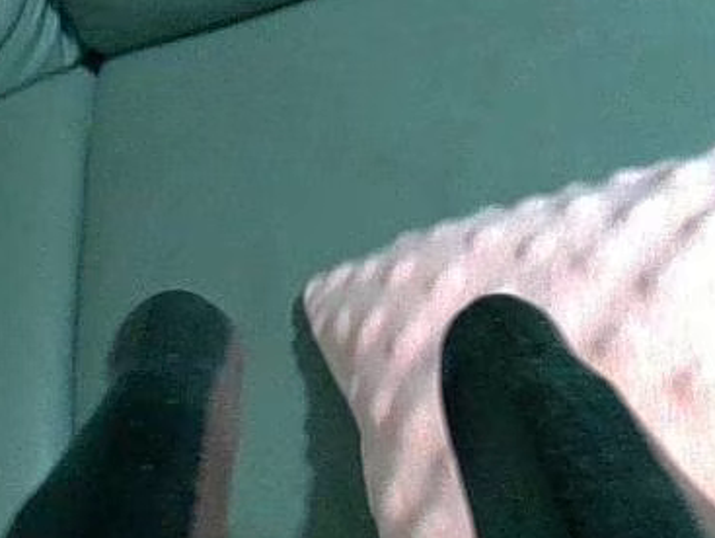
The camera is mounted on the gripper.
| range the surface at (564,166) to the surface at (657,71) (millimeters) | 56 |
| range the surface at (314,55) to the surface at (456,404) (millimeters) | 320 |
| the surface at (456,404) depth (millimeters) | 101 |
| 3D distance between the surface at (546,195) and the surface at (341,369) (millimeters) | 102 |
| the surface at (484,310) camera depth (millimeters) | 104 |
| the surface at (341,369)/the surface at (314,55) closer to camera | surface at (341,369) |
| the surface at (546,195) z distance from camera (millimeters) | 307 |
